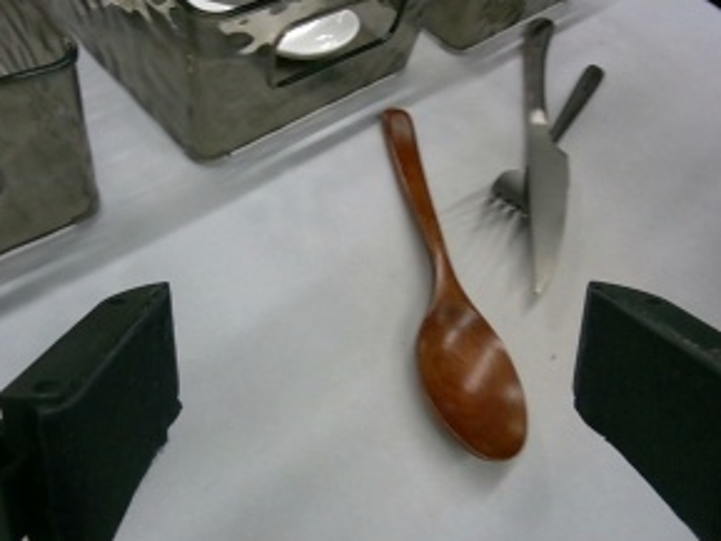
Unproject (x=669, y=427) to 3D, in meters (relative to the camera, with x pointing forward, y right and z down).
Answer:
(0.079, 0.044, 0.022)

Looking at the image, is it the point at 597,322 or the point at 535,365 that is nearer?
the point at 597,322

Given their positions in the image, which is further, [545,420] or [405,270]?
[405,270]

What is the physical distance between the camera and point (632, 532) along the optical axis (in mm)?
207

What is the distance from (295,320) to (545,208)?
0.14 meters

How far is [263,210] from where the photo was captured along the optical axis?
0.24 m

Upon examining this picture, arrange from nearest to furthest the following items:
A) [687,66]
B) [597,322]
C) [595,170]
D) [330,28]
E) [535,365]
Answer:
[597,322] → [535,365] → [330,28] → [595,170] → [687,66]

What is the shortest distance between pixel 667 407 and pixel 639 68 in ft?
1.24

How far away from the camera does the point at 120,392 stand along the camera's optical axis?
7.5 cm

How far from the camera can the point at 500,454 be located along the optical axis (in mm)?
190

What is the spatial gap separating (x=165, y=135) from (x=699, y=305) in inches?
10.83

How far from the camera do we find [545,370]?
23.5cm

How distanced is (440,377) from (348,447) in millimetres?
42

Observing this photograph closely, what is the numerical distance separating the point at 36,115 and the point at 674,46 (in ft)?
1.43

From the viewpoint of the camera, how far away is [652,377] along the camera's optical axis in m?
0.08

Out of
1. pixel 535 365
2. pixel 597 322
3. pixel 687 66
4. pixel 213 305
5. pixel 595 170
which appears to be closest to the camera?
pixel 597 322

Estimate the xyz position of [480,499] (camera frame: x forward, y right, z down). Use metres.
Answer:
(0.198, 0.043, 0.084)

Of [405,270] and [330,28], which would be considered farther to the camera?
[330,28]

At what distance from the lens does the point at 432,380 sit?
203mm

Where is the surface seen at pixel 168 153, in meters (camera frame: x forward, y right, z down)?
(0.243, -0.088, -0.054)

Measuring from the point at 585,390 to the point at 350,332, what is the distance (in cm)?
13.1

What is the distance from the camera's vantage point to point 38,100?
15.9cm

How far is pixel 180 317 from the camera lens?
20.5 cm
